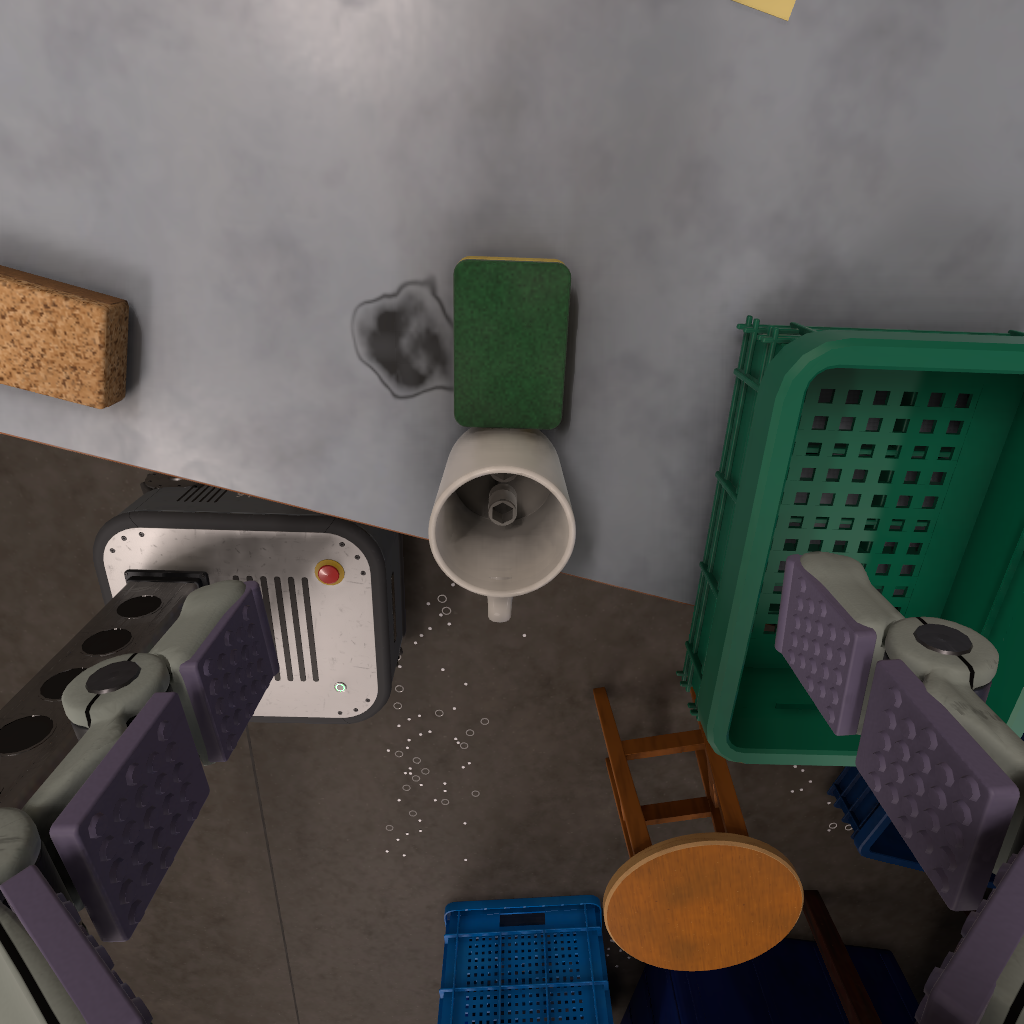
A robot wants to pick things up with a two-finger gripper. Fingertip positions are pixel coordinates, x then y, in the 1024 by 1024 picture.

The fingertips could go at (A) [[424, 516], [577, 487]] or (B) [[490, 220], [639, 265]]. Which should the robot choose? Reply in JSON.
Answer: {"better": "A", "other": "slips"}

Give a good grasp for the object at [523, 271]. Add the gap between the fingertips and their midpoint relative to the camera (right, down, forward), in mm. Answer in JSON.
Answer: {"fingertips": [[433, 462], [586, 498]], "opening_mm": 89, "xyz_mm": [0, -18, 374]}

